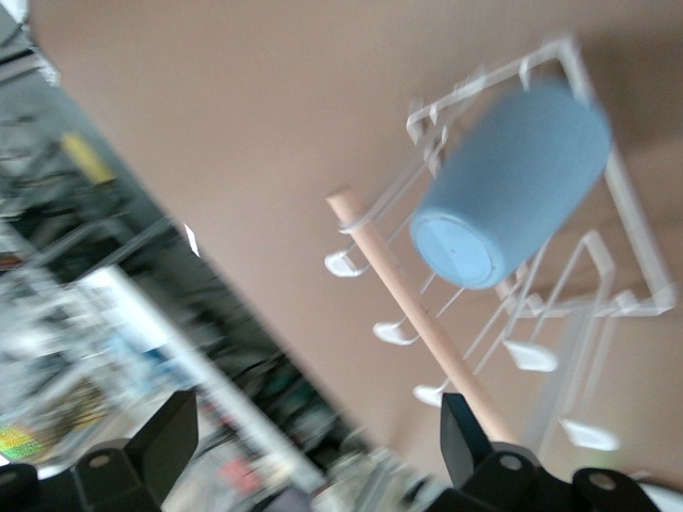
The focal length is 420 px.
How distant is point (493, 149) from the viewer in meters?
0.199

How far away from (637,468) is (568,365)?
11.85 inches

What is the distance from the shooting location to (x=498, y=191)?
18.7 centimetres

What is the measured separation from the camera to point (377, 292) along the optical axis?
22.43 inches

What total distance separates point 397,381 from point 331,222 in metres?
0.341

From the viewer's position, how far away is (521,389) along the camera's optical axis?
20.71 inches

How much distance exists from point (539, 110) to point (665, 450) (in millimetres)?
446

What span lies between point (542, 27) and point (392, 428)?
2.640 ft

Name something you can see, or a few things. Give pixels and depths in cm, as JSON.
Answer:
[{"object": "cup holder", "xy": [638, 233], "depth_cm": 30.4}]

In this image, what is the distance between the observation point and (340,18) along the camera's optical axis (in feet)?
1.092

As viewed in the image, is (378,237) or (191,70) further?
(191,70)

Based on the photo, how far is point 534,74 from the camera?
276 mm

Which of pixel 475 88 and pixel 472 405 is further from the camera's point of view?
pixel 475 88

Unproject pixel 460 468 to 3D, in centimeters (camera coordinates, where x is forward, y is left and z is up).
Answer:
(12.5, -3.5, -6.3)

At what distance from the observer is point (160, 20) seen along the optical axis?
457 mm

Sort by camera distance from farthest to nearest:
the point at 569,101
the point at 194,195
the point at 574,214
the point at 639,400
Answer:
the point at 194,195, the point at 639,400, the point at 574,214, the point at 569,101

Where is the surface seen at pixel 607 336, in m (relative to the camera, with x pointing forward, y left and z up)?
(0.389, -0.250, -0.072)

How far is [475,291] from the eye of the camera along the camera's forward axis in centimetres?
45.5
